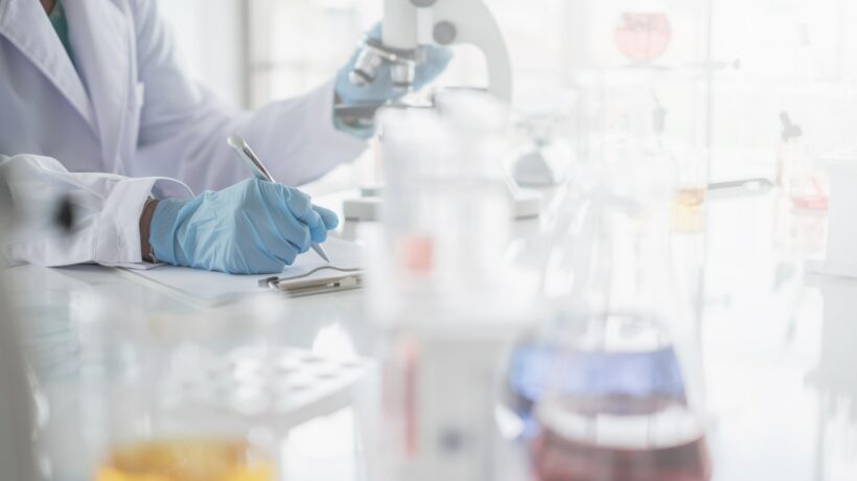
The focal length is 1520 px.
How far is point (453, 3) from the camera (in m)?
1.70
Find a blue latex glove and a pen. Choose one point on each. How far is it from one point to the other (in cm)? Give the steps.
Blue latex glove: at (239, 229), depth ≈ 133.7 cm
Pen: at (261, 174), depth ≈ 138.6 cm
Gap across the image ≈ 5.3 cm
Depth gap = 138.6 − 133.7 = 4.9 cm
Straight-line distance = √(gap across the image² + depth gap²) = √(5.3² + 4.9²) = 7.2 cm
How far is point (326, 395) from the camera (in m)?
1.05
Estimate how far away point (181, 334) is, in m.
0.84
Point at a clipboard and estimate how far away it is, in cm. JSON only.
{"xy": [252, 284], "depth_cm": 132.8}
